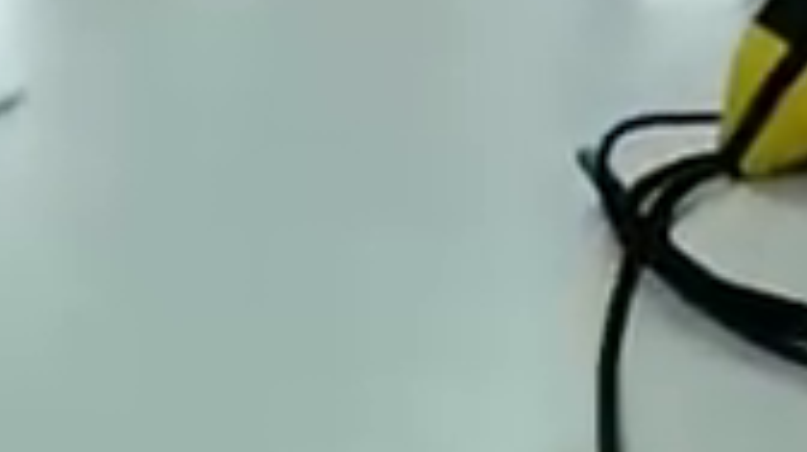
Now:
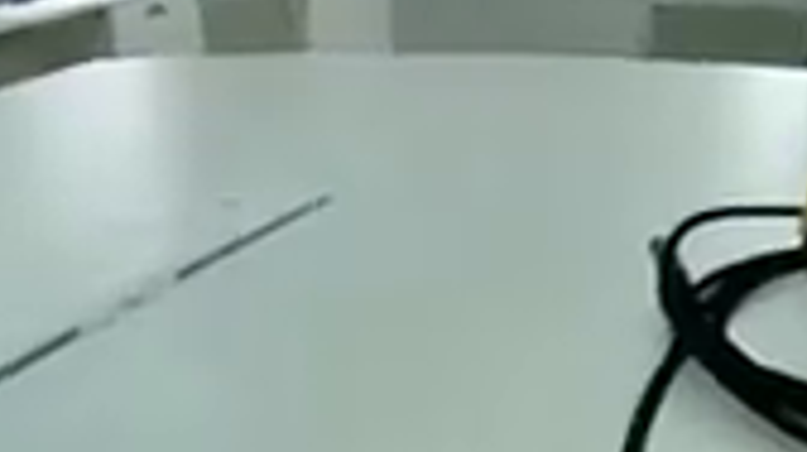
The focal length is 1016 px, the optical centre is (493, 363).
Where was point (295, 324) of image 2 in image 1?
out of view
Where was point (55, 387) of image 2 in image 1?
out of view
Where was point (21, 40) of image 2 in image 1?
out of view
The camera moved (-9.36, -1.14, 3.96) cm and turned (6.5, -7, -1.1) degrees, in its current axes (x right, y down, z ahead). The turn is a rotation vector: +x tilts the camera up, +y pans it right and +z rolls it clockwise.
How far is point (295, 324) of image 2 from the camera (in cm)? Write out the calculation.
Match in image 1: out of view, so can't triangulate
Depth ≈ 34.5 cm
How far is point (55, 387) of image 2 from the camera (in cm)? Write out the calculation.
Match in image 1: out of view, so can't triangulate
Depth ≈ 30.9 cm
